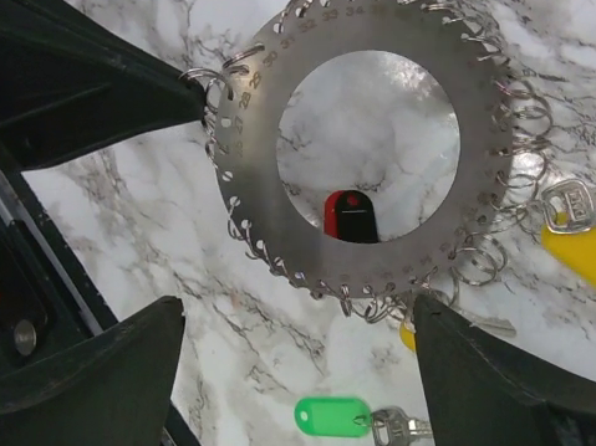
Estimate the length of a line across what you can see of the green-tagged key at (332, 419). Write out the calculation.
Physical span ≈ 2.2 cm
Edge pixels: (332, 398), (332, 436)
Span in the image = 436 - 398 = 38 px
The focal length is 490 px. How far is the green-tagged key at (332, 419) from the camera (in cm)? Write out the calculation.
Depth = focal length · physical span / span in the image = 490 · 2.2 / 38 = 28.4 cm
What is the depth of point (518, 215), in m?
0.23
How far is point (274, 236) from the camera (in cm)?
21.8
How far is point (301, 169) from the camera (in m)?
0.29
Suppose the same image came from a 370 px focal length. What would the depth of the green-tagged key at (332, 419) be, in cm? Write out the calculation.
Depth = focal length · physical span / span in the image = 370 · 2.2 / 38 = 21.4 cm
